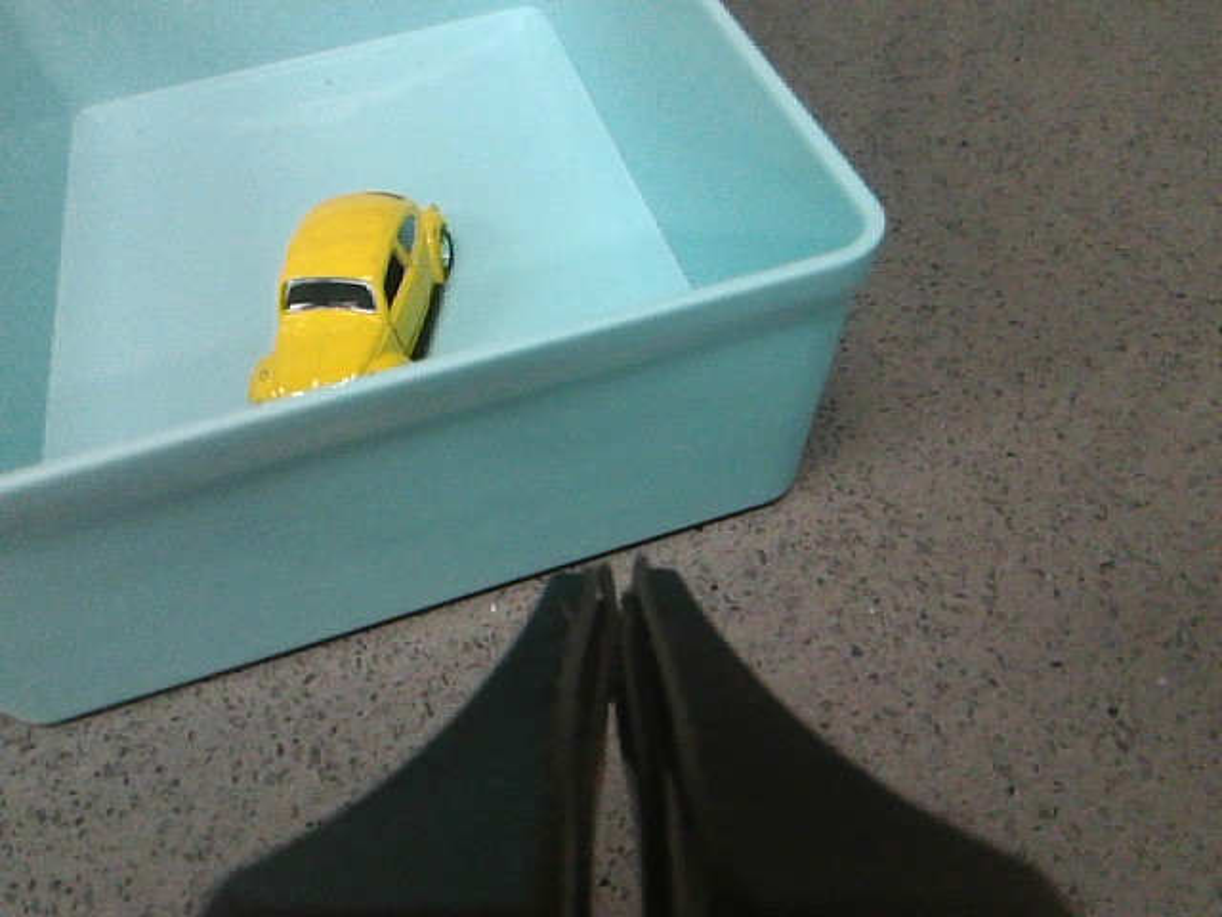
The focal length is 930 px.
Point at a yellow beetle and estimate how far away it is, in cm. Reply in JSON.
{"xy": [367, 262], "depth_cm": 29.1}
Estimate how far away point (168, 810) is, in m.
0.231
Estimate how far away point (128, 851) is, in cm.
22.5
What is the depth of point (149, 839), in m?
0.227
